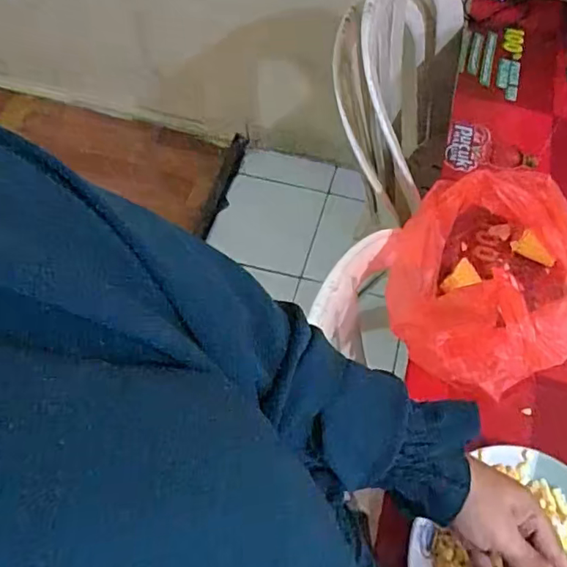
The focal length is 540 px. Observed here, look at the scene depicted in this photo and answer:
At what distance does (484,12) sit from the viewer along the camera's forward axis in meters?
0.92

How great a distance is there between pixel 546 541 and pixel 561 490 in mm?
146

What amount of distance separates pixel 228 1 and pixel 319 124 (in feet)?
1.35

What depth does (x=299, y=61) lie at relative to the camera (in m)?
1.35

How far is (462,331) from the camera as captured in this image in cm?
50.1

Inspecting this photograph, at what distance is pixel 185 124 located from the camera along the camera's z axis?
1684 mm

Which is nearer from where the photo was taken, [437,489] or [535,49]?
[437,489]

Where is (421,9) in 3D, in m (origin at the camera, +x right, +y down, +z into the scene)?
(0.245, -0.492, 0.893)

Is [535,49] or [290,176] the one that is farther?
[290,176]

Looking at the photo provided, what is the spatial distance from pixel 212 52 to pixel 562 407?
1238 millimetres

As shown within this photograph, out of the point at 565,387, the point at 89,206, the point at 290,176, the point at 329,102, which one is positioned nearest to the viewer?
the point at 89,206

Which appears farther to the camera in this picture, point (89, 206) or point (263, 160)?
point (263, 160)

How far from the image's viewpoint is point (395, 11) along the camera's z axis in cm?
80.5

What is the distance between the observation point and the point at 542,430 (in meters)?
0.59

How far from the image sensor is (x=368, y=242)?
0.62 m

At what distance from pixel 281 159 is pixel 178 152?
12.12 inches

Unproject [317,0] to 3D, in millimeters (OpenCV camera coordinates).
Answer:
(84, -730, 1316)

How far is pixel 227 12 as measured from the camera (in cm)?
147.2

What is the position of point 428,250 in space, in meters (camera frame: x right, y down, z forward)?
(0.177, -0.040, 0.640)

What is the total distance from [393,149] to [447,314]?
0.29m

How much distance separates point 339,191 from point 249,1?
0.58 meters

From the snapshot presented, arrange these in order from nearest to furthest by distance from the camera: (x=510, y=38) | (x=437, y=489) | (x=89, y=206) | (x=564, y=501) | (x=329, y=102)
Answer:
(x=89, y=206) < (x=437, y=489) < (x=564, y=501) < (x=510, y=38) < (x=329, y=102)

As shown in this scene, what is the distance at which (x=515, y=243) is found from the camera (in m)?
0.67
